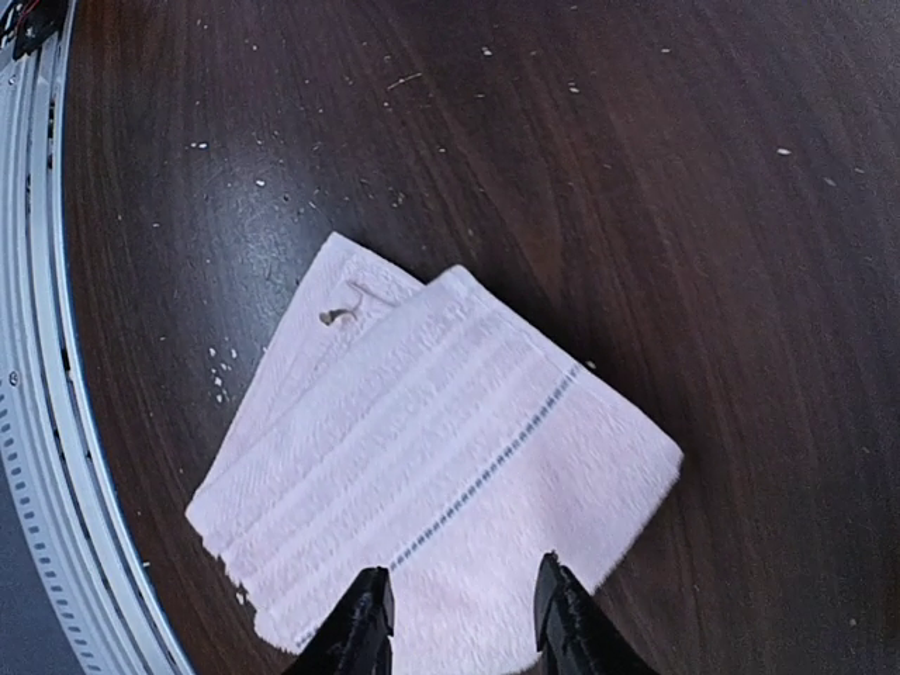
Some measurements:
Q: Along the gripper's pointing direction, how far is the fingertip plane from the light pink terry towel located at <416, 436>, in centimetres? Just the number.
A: 7.1
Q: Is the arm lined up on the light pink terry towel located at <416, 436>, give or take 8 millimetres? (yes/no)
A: no
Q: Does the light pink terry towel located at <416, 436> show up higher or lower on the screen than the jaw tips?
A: higher
